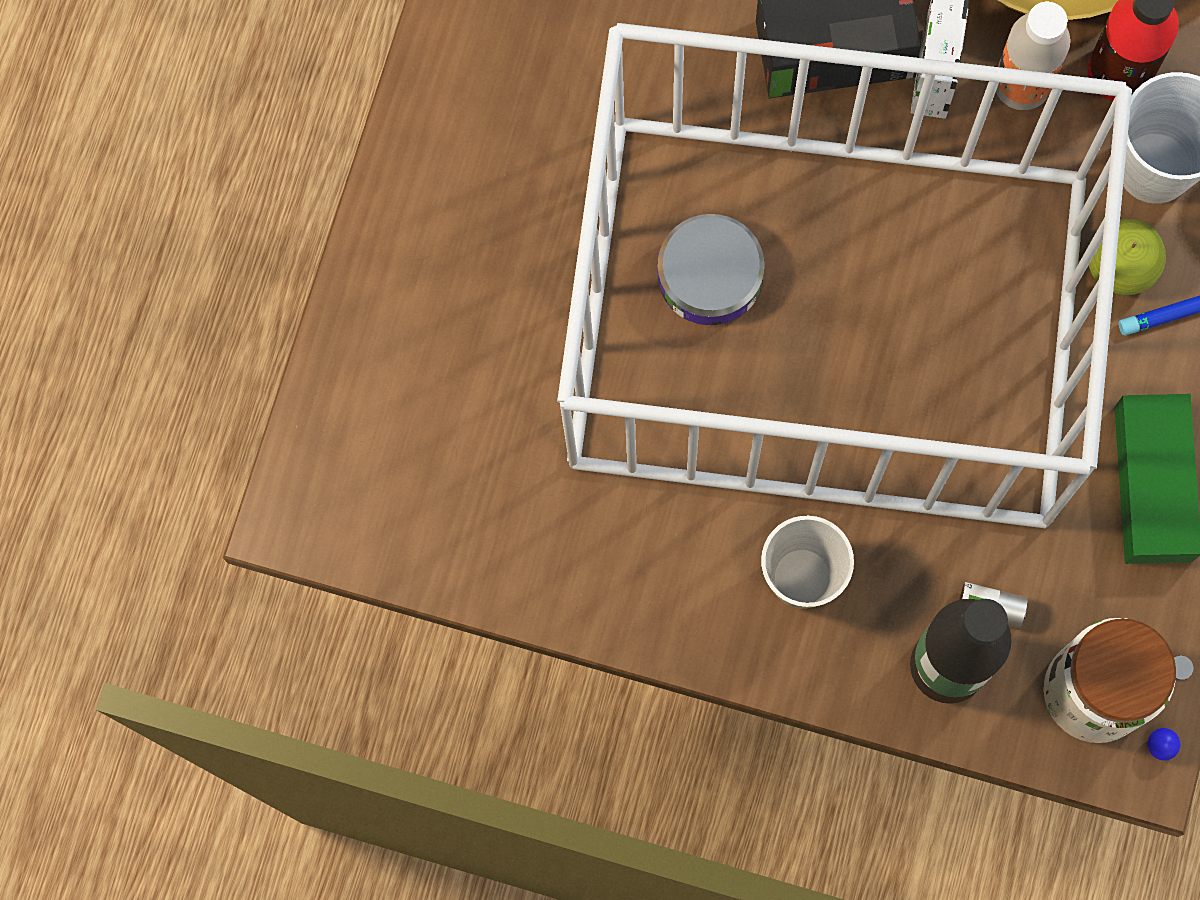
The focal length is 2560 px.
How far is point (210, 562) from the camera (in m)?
2.926
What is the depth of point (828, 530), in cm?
195.3
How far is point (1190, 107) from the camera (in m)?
2.028
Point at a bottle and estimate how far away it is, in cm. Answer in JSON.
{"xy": [961, 650], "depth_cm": 182.3}
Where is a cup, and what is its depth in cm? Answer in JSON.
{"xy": [1163, 138], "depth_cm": 208.1}
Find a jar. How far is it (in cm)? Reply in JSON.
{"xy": [1110, 680], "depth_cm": 186.1}
